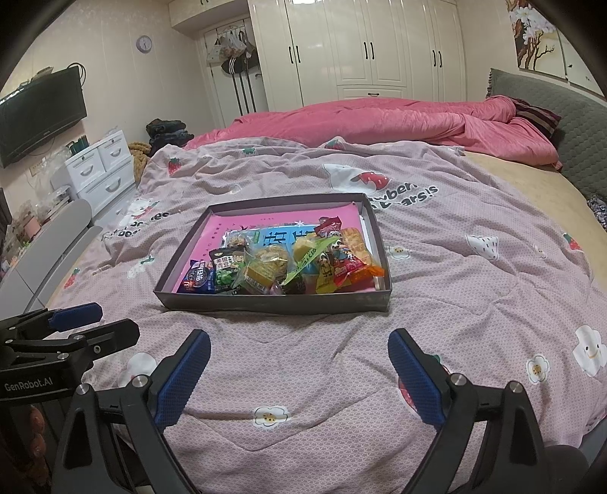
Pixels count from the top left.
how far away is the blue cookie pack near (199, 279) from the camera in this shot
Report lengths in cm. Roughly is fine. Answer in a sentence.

The camera sees the blue cookie pack near (199, 279) at a depth of 28 centimetres.

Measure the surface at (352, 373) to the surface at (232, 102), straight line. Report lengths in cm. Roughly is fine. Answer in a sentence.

The vector from the surface at (352, 373) to the surface at (232, 102) has a length of 359 centimetres.

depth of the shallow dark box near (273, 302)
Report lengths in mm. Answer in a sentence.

The distance between the lens and the shallow dark box near (273, 302) is 251 millimetres.

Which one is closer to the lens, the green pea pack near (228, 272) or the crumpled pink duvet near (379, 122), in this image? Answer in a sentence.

From the camera's viewpoint, the closer of the green pea pack near (228, 272) and the crumpled pink duvet near (379, 122) is the green pea pack.

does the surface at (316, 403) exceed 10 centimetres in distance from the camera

Yep

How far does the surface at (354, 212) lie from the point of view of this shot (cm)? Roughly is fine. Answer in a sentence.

The distance from the camera to the surface at (354, 212) is 38 centimetres.

